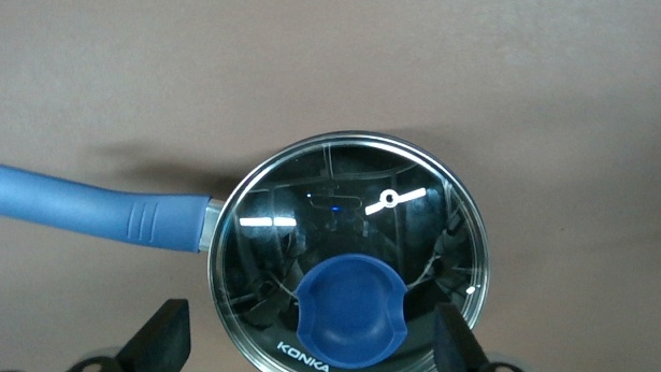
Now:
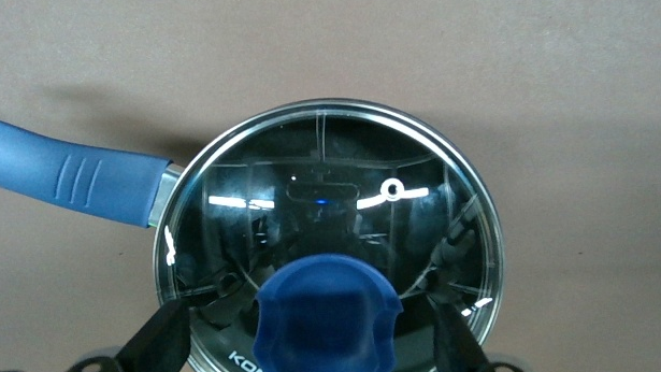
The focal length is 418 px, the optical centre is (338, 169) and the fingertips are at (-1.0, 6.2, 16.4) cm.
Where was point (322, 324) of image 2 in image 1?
[347, 308]
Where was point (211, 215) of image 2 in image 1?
[250, 236]
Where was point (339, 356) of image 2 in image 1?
[362, 333]
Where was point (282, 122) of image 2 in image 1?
[296, 156]
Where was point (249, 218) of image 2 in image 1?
[279, 235]
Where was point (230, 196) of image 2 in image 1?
[257, 216]
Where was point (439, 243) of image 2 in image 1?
[440, 235]
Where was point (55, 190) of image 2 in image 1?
[127, 232]
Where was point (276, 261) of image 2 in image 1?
[305, 266]
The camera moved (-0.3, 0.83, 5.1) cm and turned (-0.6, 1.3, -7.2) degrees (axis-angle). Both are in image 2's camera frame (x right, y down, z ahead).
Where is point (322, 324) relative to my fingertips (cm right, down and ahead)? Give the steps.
Same point in image 1: (347, 308)
Lens distortion: small
Corrected for the turn = (347, 308) rotated by (0.6, -1.3, 7.2) degrees = (320, 303)
Disparity in y = 303 − 324 = -21 px
Pixels from centre = 303 − 169 = 134 px
Depth = (focal length × move down − pixels from centre × move ahead) ÷ disparity = (418 × 0.83 − 134 × 5.1) ÷ (-21) = (346.94 − 683.4) ÷ (-21) = -336.46 ÷ (-21) = 16.0 cm
Right of the camera = (x − centre x) × depth ÷ focal length = (322 − 338) × 16.0 ÷ 418 = -0.6 cm
Down from the camera = (y − centre y) × depth ÷ focal length = (324 − 169) × 16.0 ÷ 418 = 5.9 cm
Offset = (right, down, depth) − fingertips = (-0.6, 5.9, 16.0) − (-1.0, 6.2, 16.4) = (0.4, -0.3, -0.4) cm
If I closed now, would that point be between the fingertips? yes
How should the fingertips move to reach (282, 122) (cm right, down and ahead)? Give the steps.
Same point in image 1: (296, 156)
Lens distortion: small
Corrected for the turn = (296, 156) rotated by (0.6, -1.3, 7.2) degrees = (289, 146)
Disparity in y = 146 − 122 = 24 px
Pixels from centre = 146 − 169 = -23 px
Depth = (focal length × move down − pixels from centre × move ahead) ÷ disparity = (418 × 0.83 − (-23) × 5.1) ÷ 24 = (346.94 − (-117.3)) ÷ 24 = 464.24 ÷ 24 = 19.3 cm
Right of the camera = (x − centre x) × depth ÷ focal length = (282 − 338) × 19.3 ÷ 418 = -2.6 cm
Down from the camera = (y − centre y) × depth ÷ focal length = (122 − 169) × 19.3 ÷ 418 = -2.2 cm
Offset = (right, down, depth) − fingertips = (-2.6, -2.2, 19.3) − (-1.0, 6.2, 16.4) = (-1.6, -8.4, 2.9) cm
If I closed now, would that point be between the fingertips? no
